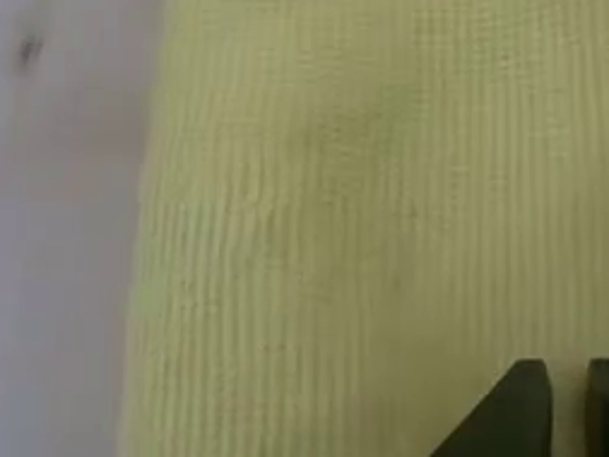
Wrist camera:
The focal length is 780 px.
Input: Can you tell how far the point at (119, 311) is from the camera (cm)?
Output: 13.3 cm.
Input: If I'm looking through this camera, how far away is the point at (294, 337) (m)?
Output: 0.122 m.
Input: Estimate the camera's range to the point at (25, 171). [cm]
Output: 15.0 cm.
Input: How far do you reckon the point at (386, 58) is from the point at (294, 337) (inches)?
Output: 2.0 in.
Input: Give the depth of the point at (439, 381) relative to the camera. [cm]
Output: 11.6 cm.
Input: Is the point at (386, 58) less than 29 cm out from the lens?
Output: Yes.
